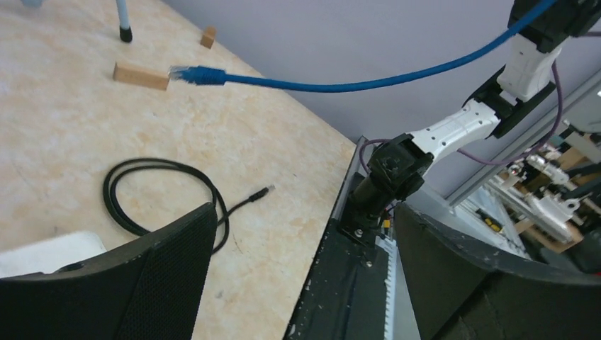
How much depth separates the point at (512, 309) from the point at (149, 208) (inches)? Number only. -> 11
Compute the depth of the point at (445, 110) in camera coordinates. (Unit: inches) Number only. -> 29
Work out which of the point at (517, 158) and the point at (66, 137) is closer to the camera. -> point at (66, 137)
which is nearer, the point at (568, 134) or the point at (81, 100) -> point at (81, 100)
